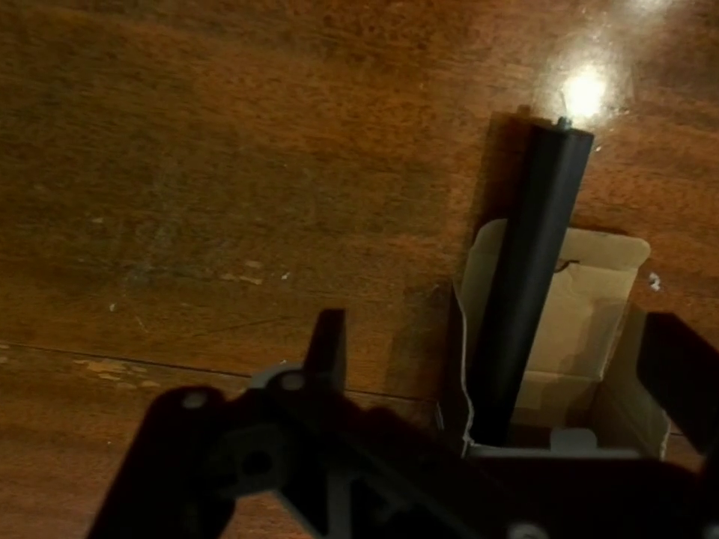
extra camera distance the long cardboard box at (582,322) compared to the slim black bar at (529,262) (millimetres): 45
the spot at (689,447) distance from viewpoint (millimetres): 309
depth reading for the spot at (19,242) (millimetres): 265
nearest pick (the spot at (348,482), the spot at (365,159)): spot at (348,482)
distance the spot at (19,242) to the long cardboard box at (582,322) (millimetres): 276
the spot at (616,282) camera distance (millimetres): 268
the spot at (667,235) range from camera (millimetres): 261
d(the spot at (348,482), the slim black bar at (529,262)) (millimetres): 161
